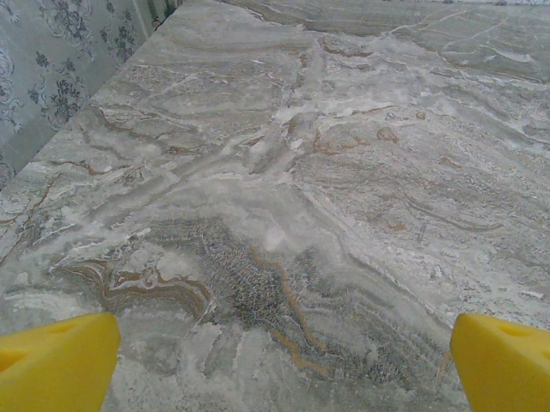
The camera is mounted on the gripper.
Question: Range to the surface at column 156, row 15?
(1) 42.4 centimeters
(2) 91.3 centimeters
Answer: (1)

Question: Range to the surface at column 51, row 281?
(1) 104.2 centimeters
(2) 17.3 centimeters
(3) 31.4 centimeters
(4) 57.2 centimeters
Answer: (2)

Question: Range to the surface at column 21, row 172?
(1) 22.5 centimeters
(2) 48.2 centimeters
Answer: (1)

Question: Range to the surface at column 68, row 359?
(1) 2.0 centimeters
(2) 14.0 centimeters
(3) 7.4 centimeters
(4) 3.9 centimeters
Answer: (3)

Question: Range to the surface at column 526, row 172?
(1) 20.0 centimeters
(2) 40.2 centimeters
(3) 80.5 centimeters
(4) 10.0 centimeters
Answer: (1)

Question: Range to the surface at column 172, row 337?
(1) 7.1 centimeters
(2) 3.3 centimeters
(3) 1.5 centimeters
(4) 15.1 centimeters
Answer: (4)

